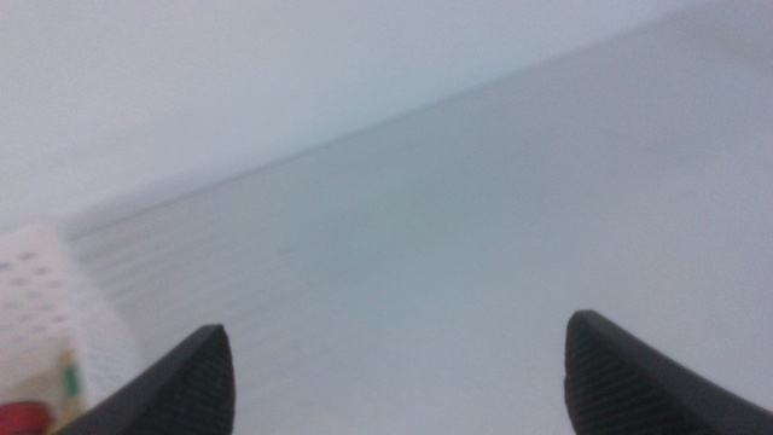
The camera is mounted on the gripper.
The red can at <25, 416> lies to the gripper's left.
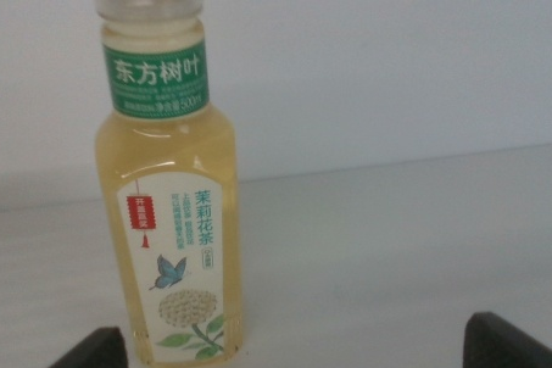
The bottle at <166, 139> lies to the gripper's left.
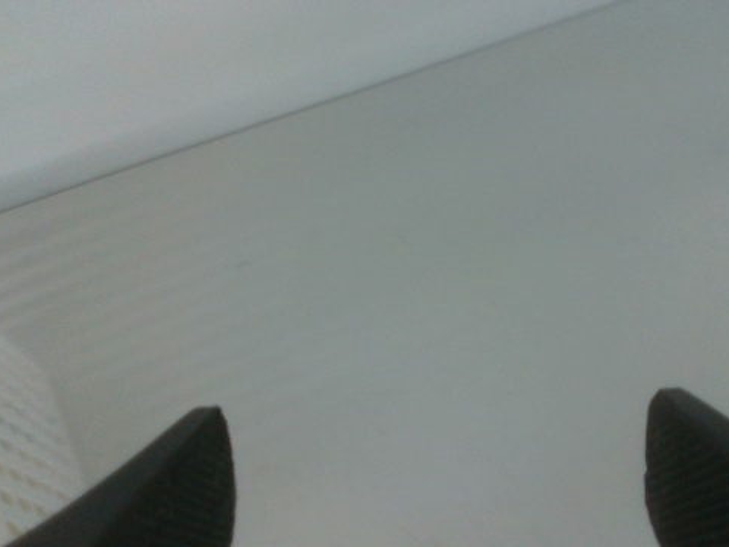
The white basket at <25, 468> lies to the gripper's left.
